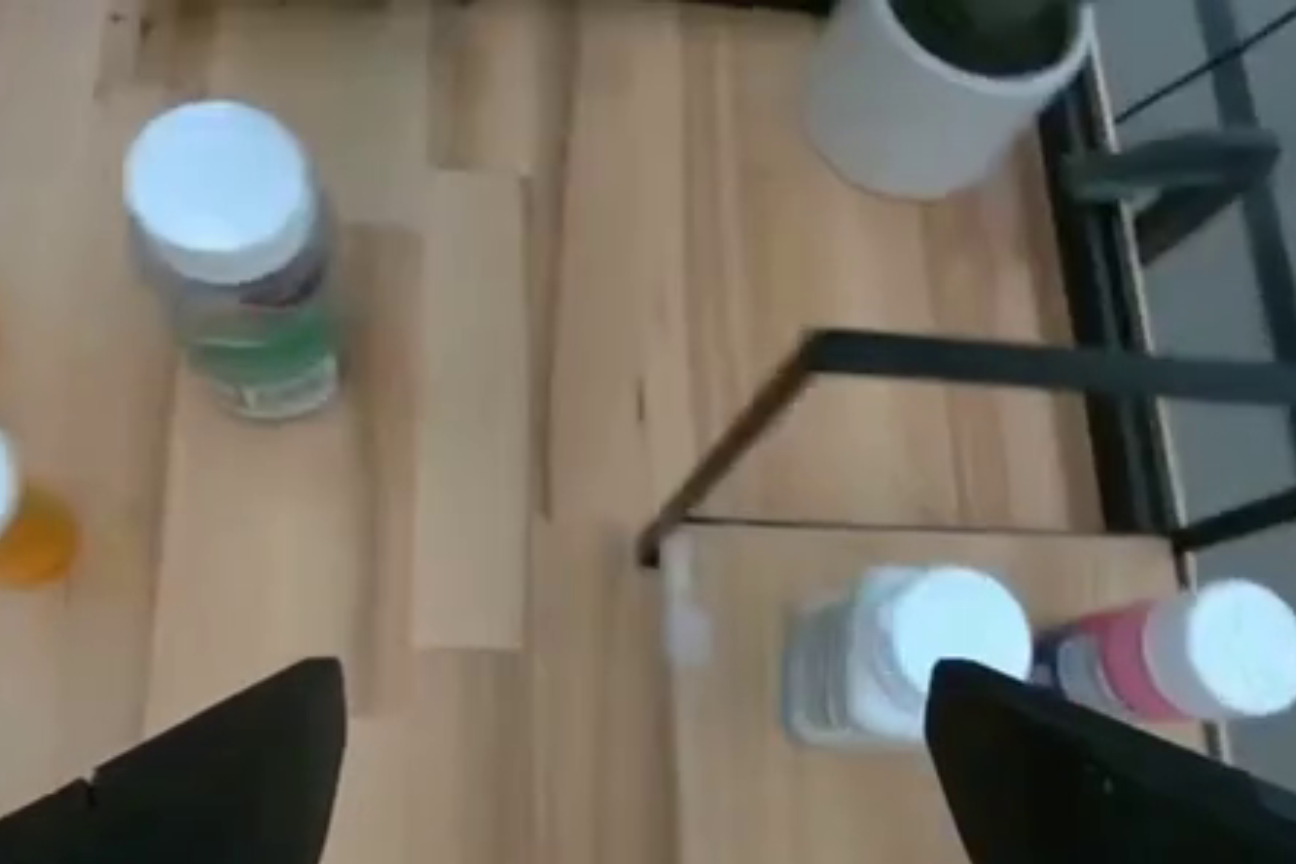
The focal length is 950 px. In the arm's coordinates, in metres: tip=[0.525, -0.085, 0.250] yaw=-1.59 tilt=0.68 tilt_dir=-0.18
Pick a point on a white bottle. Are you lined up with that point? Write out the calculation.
White bottle: at (920, 614)
Spot straight below the gripper: (499, 788)
Offset right in the picture ≈ 0.099 m
Offset up in the picture ≈ 0.039 m
Picture right, in the arm's axes = (cos(yaw), sin(yaw)) = (cos(-1.59), sin(-1.59)) = (-0.019, -1.000)
Picture up, in the arm's axes = (-sin(yaw), cos(yaw)) = (1.000, -0.019)
Move = offset right * picture right + offset up * picture up = 0.099 * (-0.019, -1.000) + 0.039 * (1.000, -0.019) = (0.037, -0.100) m
New position = tip + move = (0.525, -0.085) + (0.037, -0.100) = (0.562, -0.185) m
Length of the move = sqrt(0.037^2 + (-0.100)^2) = 0.107 m
Lined up (within 0.02 m)? 0.107 >= 0.02, so no
